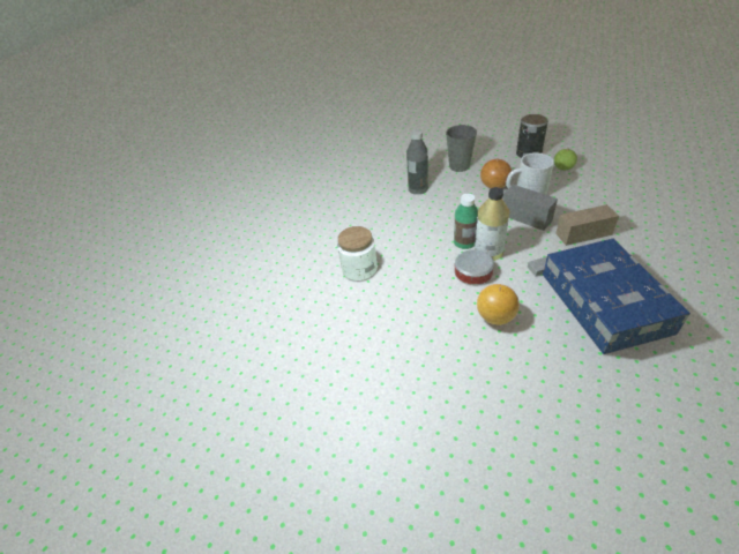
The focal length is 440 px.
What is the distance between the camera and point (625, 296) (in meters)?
0.825

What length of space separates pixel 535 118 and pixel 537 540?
1.059 meters

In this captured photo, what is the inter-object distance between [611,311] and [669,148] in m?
0.764

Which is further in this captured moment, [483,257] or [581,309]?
[483,257]

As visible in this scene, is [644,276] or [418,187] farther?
[418,187]

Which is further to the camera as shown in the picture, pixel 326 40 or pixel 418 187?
pixel 326 40

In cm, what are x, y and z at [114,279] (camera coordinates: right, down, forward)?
(-63.4, 0.7, 110.4)

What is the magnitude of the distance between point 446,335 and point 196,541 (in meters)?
0.542

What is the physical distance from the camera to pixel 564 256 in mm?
914

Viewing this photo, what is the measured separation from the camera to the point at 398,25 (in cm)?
234.7

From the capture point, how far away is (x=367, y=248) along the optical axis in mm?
961

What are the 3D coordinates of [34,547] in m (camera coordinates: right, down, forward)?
(-0.511, 0.412, 0.675)

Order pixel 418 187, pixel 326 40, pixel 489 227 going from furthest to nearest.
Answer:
pixel 326 40 > pixel 418 187 > pixel 489 227

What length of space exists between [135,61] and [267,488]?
8.120 feet

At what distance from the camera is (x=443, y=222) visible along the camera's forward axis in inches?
44.73

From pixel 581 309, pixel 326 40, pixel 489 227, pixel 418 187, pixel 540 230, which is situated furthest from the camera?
pixel 326 40

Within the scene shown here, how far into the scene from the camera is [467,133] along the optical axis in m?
1.273

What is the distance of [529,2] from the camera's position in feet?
7.899

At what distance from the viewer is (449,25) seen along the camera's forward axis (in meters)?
2.262

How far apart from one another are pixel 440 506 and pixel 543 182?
0.813m

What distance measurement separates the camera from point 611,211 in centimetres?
101.0

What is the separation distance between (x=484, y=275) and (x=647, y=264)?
35.8cm

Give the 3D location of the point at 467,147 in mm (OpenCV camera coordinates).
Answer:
(270, -360, 1229)
